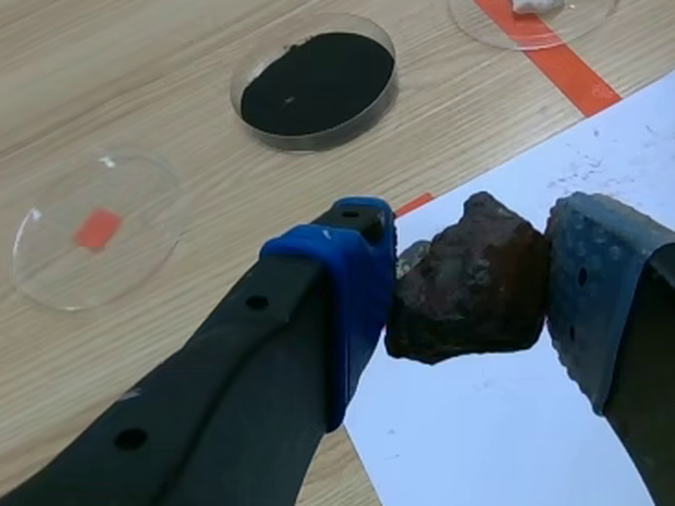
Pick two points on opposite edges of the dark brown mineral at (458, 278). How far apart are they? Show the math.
Actual span ≈ 3.0 cm
Edge pixels: (399, 266), (547, 296)
Apparent span = √((547 − 399)² + (296 − 266)²) = 151 px
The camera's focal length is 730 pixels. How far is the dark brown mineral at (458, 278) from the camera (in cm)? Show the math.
Depth = focal length × actual span / apparent span = 730 × 3.0 / 151 = 14.5 cm
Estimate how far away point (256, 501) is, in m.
0.09
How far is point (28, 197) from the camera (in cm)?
37.9
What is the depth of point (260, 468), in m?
0.09
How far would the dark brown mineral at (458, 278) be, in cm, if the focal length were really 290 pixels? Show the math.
Depth = focal length × actual span / apparent span = 290 × 3.0 / 151 = 5.8 cm
